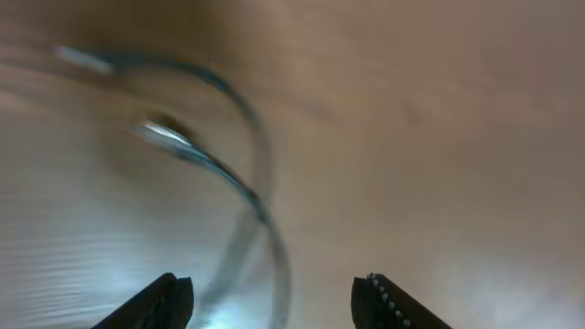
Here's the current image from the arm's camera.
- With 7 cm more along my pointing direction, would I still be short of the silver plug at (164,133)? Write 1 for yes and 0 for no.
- 1
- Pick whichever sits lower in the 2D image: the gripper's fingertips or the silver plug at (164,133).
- the gripper's fingertips
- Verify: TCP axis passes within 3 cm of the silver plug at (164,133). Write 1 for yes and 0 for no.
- 0
